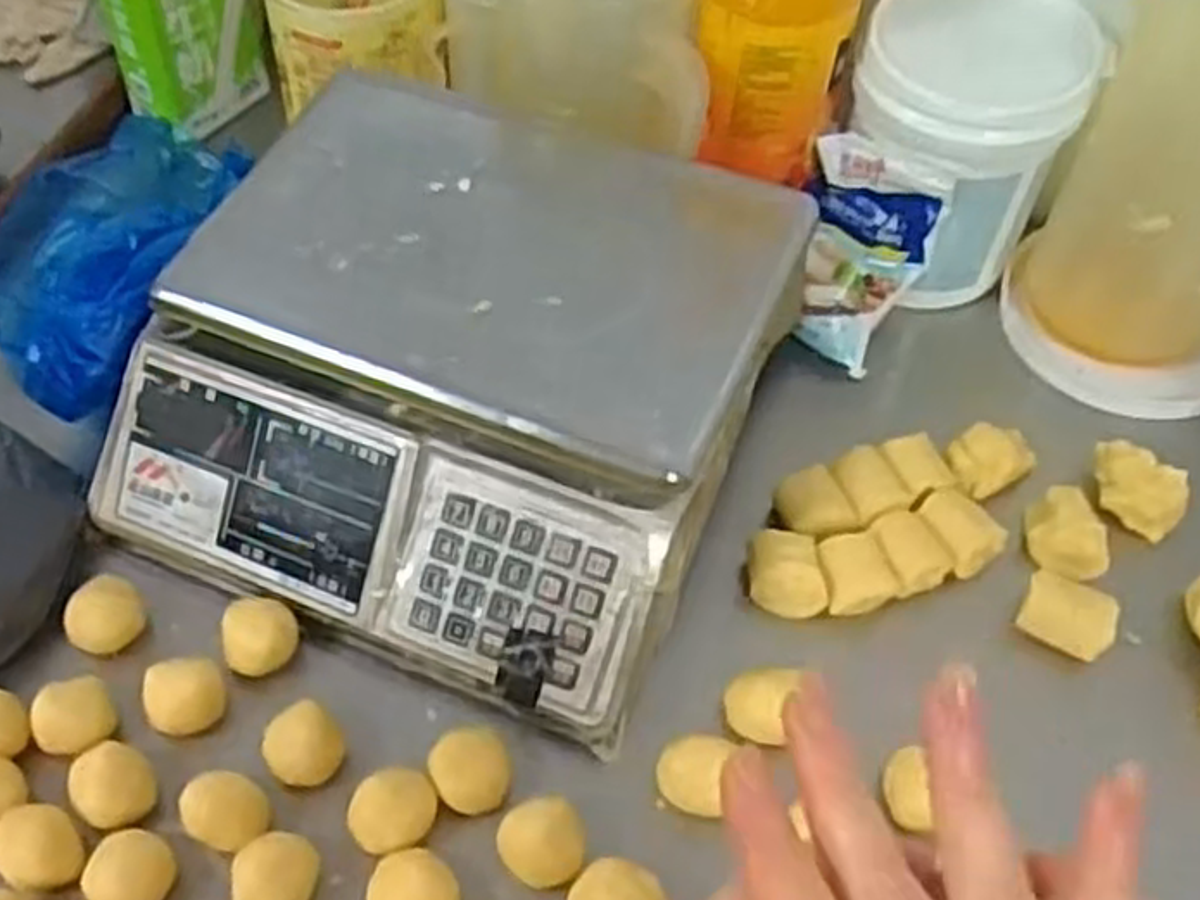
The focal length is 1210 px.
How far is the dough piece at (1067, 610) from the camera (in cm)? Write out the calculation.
Opposite edges: (1022, 600), (1116, 636)
Real span ≈ 5.5 cm
Apparent span = √((1116 − 1022)² + (636 − 600)²) = 101 px
Distance = focal length × real span ÷ apparent span = 1210 × 5.5 ÷ 101 = 65.9 cm
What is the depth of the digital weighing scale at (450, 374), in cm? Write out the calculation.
Opposite edges: (168, 263), (718, 494)
Real span ≈ 34.2 cm
Apparent span = √((718 − 168)² + (494 − 263)²) = 597 px
Distance = focal length × real span ÷ apparent span = 1210 × 34.2 ÷ 597 = 69.3 cm
